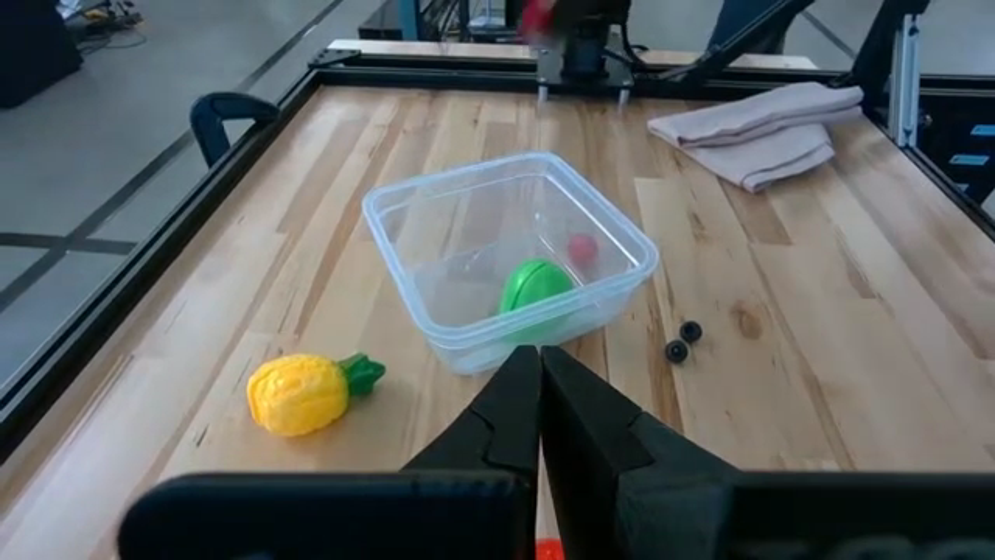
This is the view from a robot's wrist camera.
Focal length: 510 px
Which way and how far, horizontally and vertically, to line the fingers up with the yellow pineapple at x=303, y=392? Measure in m. Round it. Answer: Getting the TCP in line with the yellow pineapple at x=303, y=392 takes 0.12 m left and 0.10 m down.
Going 0.1 m along the direction the fingers point: short of the yellow pineapple at x=303, y=392 still? Answer: yes
